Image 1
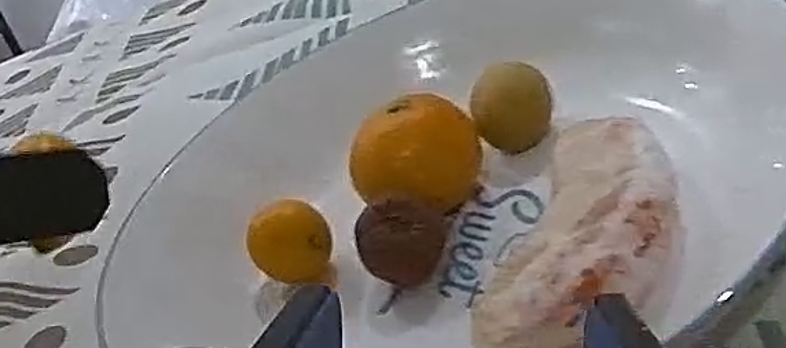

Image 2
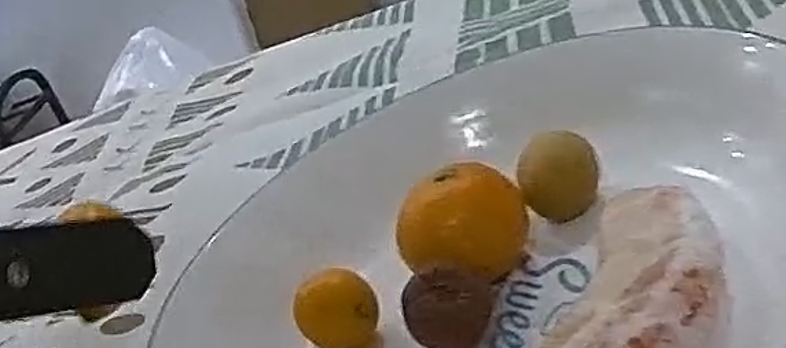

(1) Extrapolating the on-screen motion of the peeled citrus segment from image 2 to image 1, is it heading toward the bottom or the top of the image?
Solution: the top
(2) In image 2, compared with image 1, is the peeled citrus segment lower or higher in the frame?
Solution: lower
